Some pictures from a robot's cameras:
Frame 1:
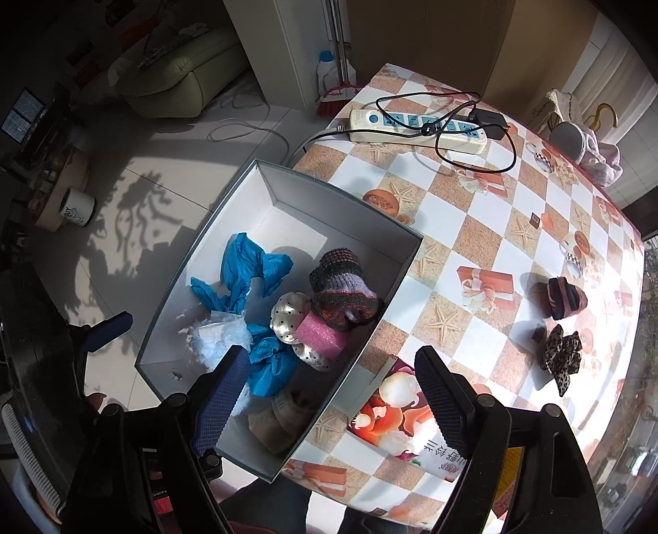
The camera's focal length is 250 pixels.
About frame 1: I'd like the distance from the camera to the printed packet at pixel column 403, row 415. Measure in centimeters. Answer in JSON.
{"answer_cm": 22.0}
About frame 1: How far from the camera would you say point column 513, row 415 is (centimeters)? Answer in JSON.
{"answer_cm": 6.3}
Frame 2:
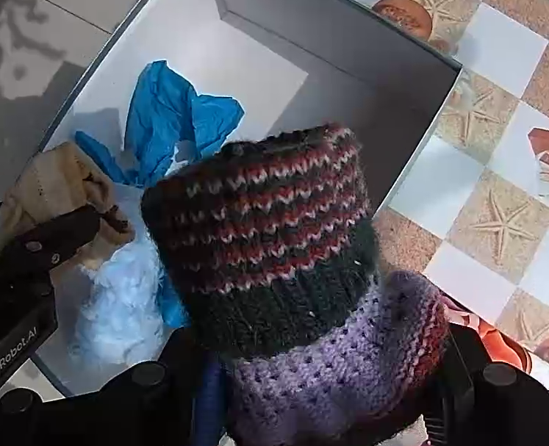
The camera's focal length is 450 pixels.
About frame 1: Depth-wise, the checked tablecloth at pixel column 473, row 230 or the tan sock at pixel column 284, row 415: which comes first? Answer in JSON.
{"answer": "tan sock"}
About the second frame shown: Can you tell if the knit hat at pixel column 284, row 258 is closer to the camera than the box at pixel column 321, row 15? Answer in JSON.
{"answer": true}
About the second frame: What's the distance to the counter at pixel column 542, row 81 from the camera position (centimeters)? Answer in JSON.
{"answer_cm": 30.0}
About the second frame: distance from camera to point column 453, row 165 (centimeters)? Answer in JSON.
{"answer_cm": 31.1}
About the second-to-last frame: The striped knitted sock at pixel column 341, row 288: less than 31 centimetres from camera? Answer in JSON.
{"answer": true}
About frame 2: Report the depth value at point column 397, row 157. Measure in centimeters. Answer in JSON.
{"answer_cm": 31.7}
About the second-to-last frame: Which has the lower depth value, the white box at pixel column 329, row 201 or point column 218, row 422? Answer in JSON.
{"answer": "point column 218, row 422"}
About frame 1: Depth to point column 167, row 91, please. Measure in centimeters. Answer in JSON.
{"answer_cm": 81.1}
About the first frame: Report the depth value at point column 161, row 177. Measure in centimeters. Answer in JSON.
{"answer_cm": 110.8}
